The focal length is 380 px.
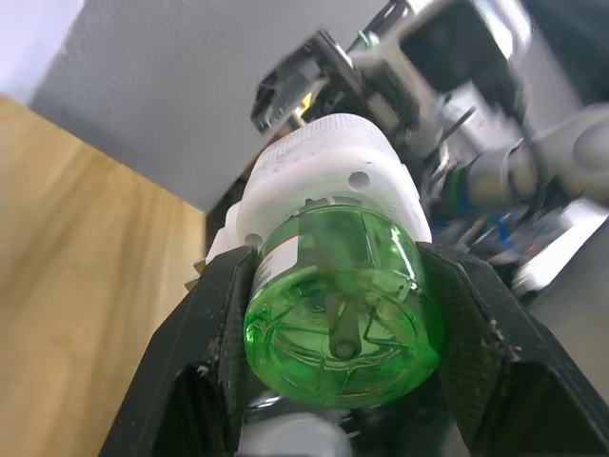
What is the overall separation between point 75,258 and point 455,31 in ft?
1.172

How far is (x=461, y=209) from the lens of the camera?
0.324 metres

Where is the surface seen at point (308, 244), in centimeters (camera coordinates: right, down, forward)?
(0.1, 0.4, 8.1)

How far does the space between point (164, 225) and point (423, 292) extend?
1.498ft

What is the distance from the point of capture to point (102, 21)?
54.0 centimetres

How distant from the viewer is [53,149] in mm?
445

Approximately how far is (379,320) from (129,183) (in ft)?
1.631

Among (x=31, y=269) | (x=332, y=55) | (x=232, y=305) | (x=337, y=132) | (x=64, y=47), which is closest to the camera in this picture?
(x=232, y=305)

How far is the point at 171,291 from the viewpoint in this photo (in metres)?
0.410

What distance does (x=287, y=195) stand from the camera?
0.100 m

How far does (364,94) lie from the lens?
0.194 m

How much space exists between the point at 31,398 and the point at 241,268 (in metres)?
0.263

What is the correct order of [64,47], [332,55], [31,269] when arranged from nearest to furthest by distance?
[332,55], [31,269], [64,47]

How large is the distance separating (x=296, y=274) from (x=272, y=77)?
0.137 metres

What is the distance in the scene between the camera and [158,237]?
45.8cm

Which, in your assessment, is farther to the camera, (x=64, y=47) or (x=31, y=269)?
(x=64, y=47)

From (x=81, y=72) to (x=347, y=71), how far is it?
55.7 cm

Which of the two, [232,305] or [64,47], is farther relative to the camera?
[64,47]

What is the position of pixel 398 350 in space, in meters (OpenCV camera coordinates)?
(0.020, 0.026, 0.078)

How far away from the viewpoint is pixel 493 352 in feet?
0.199

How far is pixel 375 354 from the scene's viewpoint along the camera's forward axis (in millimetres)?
79

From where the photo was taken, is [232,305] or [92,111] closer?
[232,305]

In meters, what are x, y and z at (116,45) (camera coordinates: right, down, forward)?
(-0.280, -0.275, 0.565)
